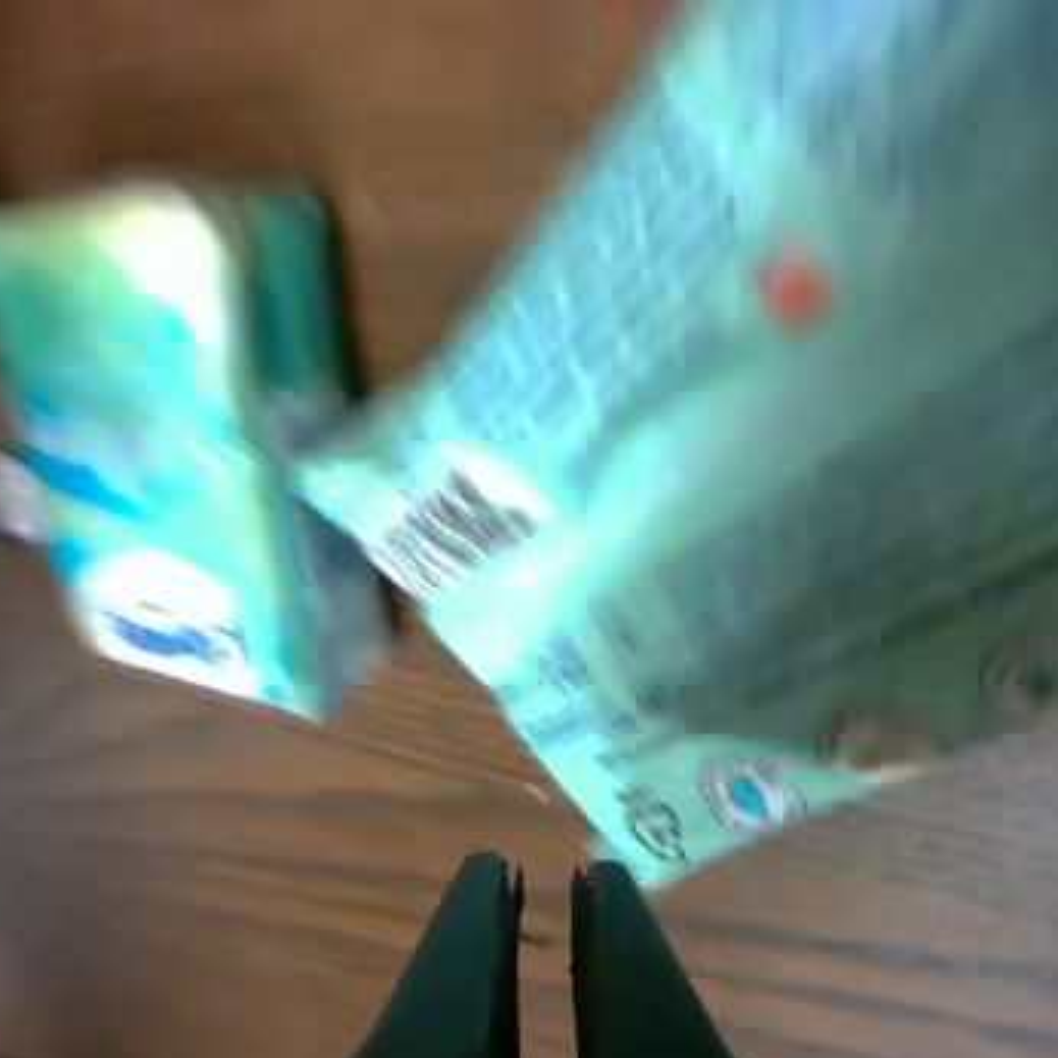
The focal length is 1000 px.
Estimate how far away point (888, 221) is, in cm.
7.6
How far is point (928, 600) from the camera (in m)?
0.09
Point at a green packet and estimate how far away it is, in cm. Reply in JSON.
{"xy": [148, 285], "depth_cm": 12.9}
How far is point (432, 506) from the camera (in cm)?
11.8
